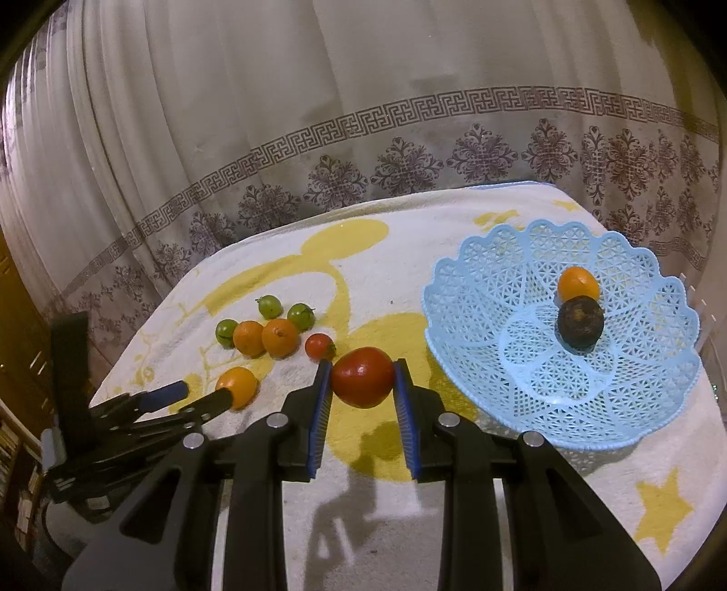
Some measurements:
Next: the pale blue lattice plastic basket at pixel [488, 304] or the red tomato-like fruit at pixel [362, 378], which is closer to the camera? Reply in plain English. In this photo, of the pale blue lattice plastic basket at pixel [488, 304] and the red tomato-like fruit at pixel [362, 378], the one closer to the camera is the red tomato-like fruit.
How wide does the hand have to open to take the red tomato-like fruit at pixel [362, 378]? Reply in plain English. The real-world width of the red tomato-like fruit at pixel [362, 378] is close to 2.7 centimetres.
Tell me how far into the scene the orange at pixel [281, 339] sits, measured from the camera. Reply in plain English. Looking through the camera, the orange at pixel [281, 339] is about 26.7 centimetres away.
